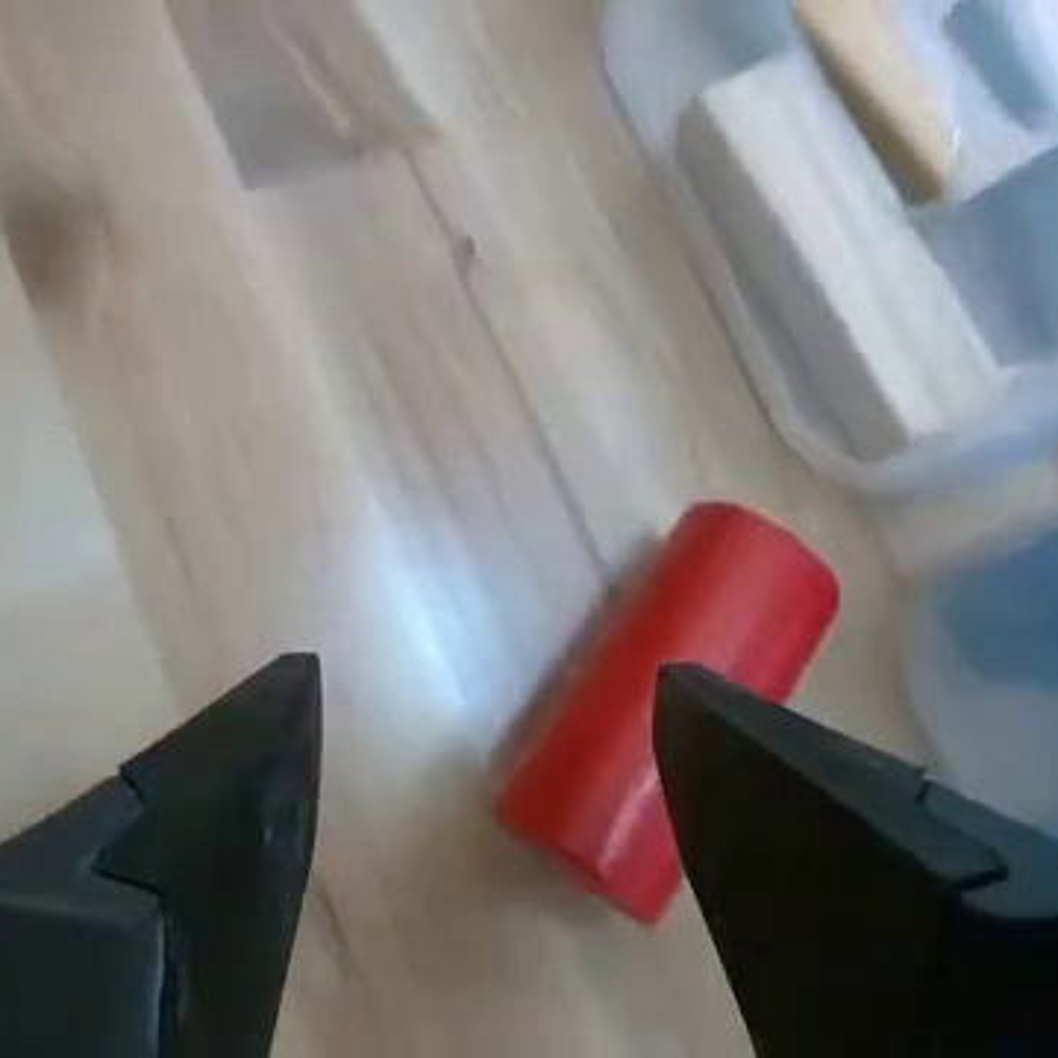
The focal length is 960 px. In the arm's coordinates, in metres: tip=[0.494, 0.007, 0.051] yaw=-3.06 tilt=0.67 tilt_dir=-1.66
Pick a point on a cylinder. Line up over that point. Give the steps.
Cylinder: pixel (692, 612)
Spot straight below the gripper: (434, 735)
Gap right in the picture ~ 0.034 m
Gap up in the picture ~ 0.015 m
Picture right, in the arm's axes = (cos(yaw), sin(yaw)) = (cos(-3.06), sin(-3.06)) = (-0.997, -0.082)
Picture up, in the arm's axes = (-sin(yaw), cos(yaw)) = (0.082, -0.997)
Move = gap right * picture right + gap up * picture up = 0.034 * (-0.997, -0.082) + 0.015 * (0.082, -0.997) = (-0.033, -0.018) m
New position = tip + move = (0.494, 0.007) + (-0.033, -0.018) = (0.461, -0.011) m
Distance to move = sqrt((-0.033)**2 + (-0.018)**2) = 0.038 m
Lined up before moving (within 0.02 m)? 0.038 >= 0.02, so no
